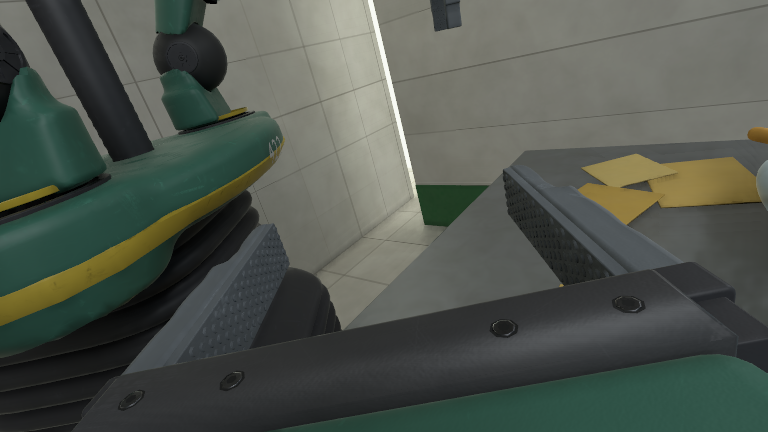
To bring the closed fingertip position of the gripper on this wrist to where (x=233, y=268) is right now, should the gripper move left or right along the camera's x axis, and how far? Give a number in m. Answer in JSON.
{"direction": "left", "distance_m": 0.061}

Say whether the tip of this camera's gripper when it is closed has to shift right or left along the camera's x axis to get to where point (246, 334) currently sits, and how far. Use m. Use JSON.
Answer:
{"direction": "left", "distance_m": 0.053}

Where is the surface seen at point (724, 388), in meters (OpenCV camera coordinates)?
(0.041, 0.021, 0.046)

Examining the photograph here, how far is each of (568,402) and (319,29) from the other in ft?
7.924

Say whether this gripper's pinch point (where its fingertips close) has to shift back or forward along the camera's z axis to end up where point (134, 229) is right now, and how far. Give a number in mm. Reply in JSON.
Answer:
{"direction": "forward", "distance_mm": 114}

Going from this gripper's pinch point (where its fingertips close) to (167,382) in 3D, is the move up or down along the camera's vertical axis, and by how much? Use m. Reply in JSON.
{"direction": "down", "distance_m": 0.031}

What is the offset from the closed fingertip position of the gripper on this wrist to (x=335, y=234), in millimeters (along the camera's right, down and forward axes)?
(-303, 113, 2176)

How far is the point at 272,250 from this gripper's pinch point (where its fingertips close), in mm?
57

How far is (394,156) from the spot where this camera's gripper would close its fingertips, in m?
2.618

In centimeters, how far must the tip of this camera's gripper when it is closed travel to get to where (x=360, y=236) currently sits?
236.1

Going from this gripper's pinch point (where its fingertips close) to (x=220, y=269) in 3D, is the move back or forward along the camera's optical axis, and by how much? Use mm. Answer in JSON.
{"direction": "back", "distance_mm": 38}

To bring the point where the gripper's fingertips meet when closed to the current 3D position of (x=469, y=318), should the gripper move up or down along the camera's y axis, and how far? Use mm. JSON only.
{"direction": "down", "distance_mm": 18}

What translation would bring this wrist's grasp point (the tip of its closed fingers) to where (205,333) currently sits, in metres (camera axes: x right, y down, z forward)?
(-0.057, 0.034, -0.071)

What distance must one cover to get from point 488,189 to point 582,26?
106.6 centimetres

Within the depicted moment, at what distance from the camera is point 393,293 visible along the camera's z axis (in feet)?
1.989

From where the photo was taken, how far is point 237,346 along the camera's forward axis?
13.1 centimetres

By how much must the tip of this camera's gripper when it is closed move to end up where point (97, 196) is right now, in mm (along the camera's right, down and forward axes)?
(-214, -16, 96)

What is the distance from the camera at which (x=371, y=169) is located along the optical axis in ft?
8.475

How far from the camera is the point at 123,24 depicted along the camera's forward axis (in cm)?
145.0

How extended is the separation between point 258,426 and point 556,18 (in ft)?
6.057
